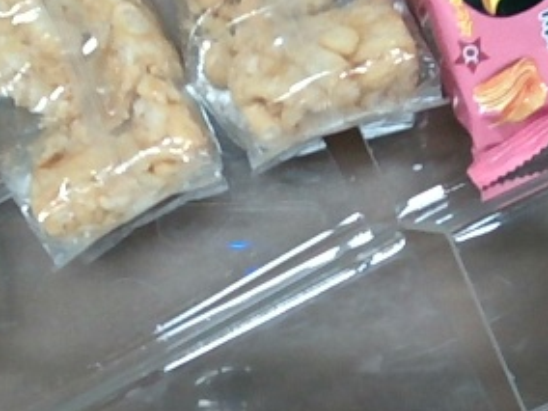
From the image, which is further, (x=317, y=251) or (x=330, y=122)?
(x=317, y=251)

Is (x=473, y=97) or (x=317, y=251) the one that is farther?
(x=317, y=251)

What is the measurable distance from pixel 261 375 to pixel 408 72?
0.13 m

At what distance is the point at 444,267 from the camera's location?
0.29 metres

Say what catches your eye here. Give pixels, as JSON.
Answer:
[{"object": "clear acrylic step stand", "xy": [276, 338]}]

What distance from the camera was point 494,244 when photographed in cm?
29.0

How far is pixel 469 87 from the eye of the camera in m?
0.23

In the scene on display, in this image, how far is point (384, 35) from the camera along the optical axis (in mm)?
236

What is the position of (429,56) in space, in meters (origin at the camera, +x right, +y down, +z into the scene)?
(0.048, -0.045, 0.237)

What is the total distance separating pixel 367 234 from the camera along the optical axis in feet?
0.95

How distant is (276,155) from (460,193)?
8.4 cm

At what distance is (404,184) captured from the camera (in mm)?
289

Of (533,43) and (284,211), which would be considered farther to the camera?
(284,211)

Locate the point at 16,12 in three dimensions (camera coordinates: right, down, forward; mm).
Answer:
(-91, -67, 271)

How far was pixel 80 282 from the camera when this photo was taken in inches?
11.38

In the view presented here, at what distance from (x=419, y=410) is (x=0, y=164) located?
18.1 centimetres

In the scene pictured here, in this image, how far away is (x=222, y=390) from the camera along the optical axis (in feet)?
0.94

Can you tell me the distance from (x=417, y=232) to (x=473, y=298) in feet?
0.11
